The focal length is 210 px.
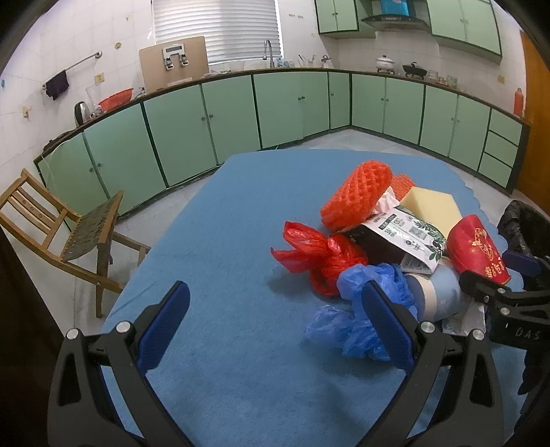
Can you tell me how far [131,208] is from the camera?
128.0cm

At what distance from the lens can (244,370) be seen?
0.147 m

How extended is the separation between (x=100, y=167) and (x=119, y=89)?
2.455 ft

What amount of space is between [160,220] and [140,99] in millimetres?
835

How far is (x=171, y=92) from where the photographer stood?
42.71 inches

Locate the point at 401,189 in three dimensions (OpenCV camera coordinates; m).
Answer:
(0.193, -0.057, 0.288)

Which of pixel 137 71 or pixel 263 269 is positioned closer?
pixel 263 269

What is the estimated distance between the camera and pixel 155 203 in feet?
4.624

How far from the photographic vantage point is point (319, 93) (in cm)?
184.3

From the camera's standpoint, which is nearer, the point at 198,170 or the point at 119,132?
the point at 119,132

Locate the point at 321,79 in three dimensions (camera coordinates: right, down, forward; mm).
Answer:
(449, -1499, 1764)

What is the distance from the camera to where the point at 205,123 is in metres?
1.366

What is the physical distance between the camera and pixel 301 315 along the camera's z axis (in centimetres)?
18.3

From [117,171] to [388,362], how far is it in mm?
1585

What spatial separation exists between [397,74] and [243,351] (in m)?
2.927

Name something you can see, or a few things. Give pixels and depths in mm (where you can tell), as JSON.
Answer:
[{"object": "blue table cloth", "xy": [223, 241], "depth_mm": 273}, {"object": "red plastic bag", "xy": [320, 254], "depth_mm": 189}, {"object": "wooden chair", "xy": [69, 234]}, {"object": "blue plastic bag", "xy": [360, 333], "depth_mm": 126}]

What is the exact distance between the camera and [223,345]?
6.53 inches

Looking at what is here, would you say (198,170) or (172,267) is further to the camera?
(198,170)
